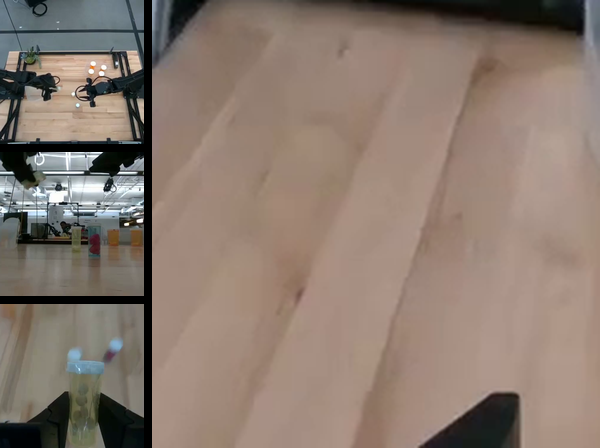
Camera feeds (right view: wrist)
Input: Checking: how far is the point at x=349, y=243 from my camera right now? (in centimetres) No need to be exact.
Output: roughly 41 centimetres
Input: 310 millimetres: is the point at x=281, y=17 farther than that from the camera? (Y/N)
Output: Y
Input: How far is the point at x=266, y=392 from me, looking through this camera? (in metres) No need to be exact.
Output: roughly 0.35 metres
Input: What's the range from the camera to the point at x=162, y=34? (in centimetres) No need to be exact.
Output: roughly 55 centimetres
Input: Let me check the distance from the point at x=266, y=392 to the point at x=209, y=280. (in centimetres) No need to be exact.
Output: roughly 8 centimetres
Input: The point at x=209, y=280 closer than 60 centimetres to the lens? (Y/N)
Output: Y
